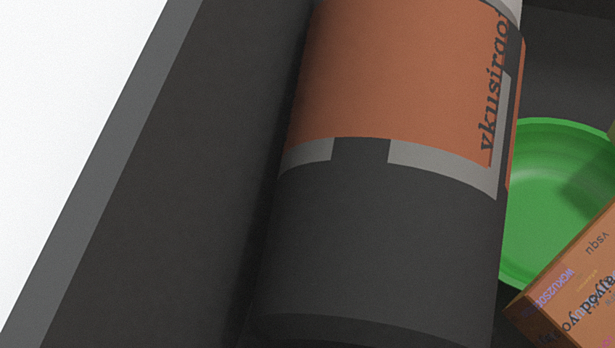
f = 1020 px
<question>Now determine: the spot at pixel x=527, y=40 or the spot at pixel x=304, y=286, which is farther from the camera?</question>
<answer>the spot at pixel x=527, y=40</answer>
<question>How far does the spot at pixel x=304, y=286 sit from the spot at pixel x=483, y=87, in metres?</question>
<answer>~0.085m</answer>
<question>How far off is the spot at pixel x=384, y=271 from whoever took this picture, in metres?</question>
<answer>~0.292m</answer>
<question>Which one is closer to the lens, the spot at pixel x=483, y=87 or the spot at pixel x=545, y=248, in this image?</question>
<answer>the spot at pixel x=483, y=87</answer>
